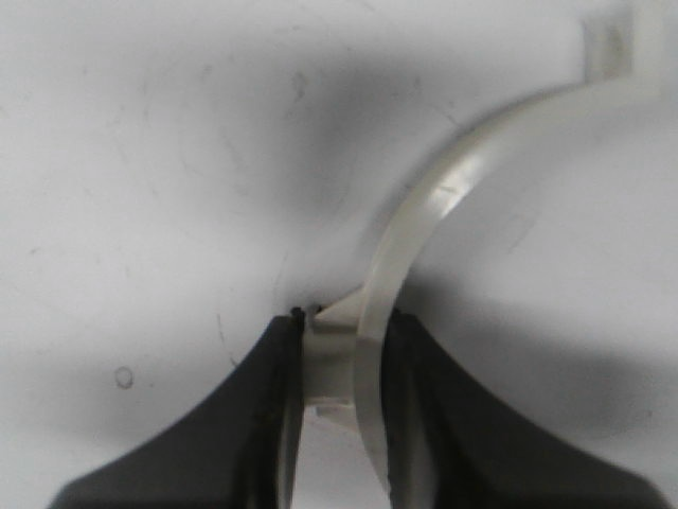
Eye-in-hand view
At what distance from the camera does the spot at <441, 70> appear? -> 0.120 metres
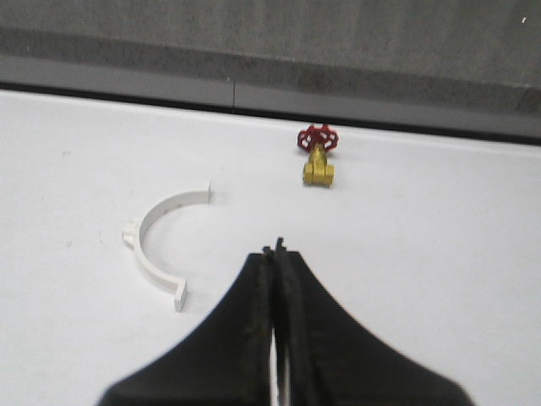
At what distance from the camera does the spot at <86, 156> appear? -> 0.493 metres
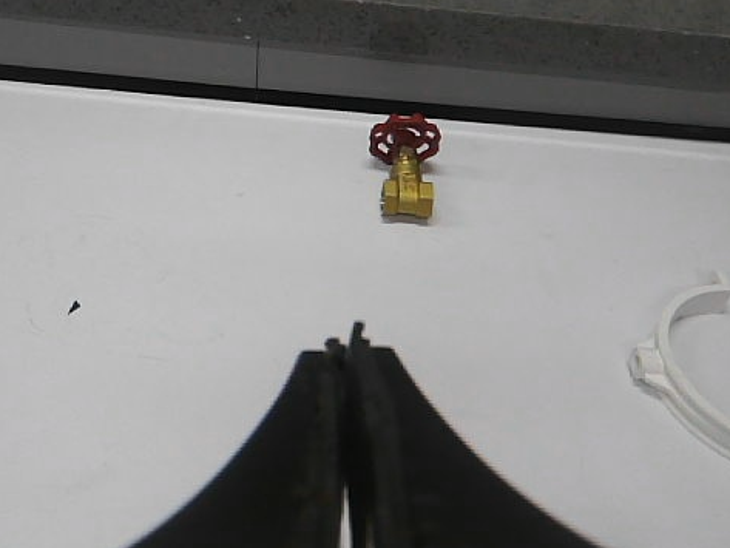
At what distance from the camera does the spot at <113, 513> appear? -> 0.352 metres
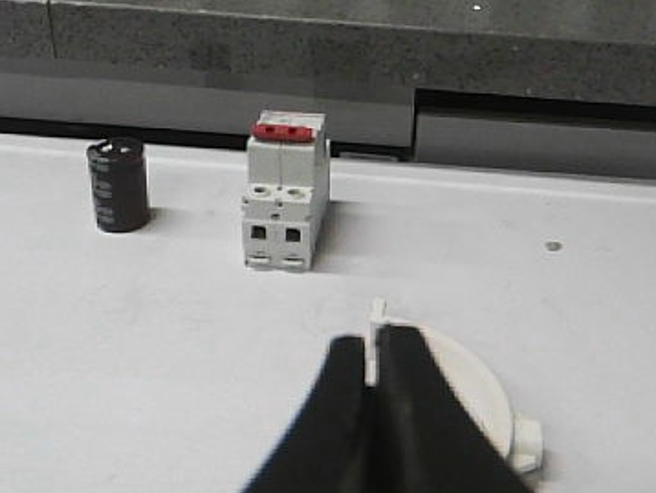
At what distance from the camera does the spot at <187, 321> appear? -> 0.449 metres
